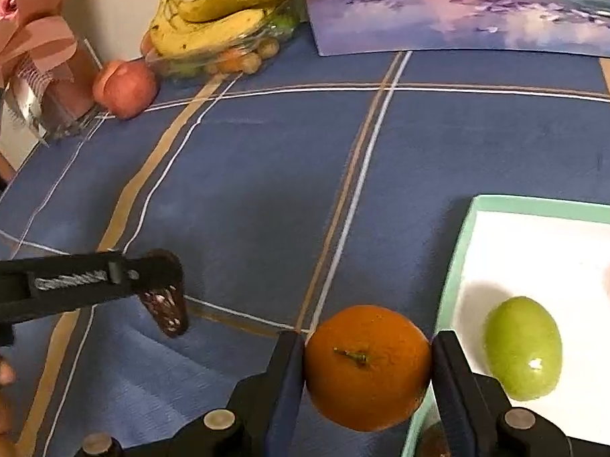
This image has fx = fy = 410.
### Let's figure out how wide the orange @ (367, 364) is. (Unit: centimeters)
3.6 centimeters

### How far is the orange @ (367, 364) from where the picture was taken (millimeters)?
109 millimeters

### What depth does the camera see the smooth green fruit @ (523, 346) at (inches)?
6.7 inches

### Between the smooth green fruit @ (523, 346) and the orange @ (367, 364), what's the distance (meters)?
0.095 meters

